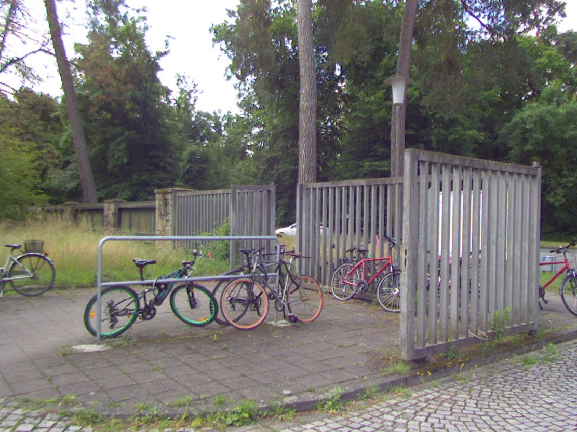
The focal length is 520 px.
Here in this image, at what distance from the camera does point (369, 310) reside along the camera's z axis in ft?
27.4

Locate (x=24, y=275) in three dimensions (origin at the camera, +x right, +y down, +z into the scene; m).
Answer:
(-4.38, 0.96, 8.63)

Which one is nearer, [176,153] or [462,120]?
[462,120]

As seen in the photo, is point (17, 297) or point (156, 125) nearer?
point (17, 297)

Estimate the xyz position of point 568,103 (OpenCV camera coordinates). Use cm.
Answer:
(2110, -815, 3856)

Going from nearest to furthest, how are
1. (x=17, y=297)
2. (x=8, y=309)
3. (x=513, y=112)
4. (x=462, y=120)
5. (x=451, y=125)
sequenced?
1. (x=8, y=309)
2. (x=17, y=297)
3. (x=462, y=120)
4. (x=451, y=125)
5. (x=513, y=112)

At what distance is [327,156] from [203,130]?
38843 mm

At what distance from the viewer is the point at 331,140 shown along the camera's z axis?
43726 millimetres

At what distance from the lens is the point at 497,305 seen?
245 inches

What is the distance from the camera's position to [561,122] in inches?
1547

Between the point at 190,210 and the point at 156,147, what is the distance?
36218mm

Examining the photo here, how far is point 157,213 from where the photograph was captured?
16628 mm

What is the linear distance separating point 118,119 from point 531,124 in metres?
35.5

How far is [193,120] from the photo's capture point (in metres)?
75.2

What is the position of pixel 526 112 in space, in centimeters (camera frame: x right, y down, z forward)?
(1797, -753, 3872)

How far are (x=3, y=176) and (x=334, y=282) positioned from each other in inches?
828

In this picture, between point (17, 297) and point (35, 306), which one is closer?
point (35, 306)

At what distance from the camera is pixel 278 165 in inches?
1598

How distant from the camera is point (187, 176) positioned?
151 ft

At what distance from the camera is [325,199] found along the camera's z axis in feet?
33.7

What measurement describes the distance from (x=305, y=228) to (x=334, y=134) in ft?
106

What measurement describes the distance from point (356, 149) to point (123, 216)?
85.1ft

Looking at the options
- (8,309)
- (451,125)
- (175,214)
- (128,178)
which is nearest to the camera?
(8,309)
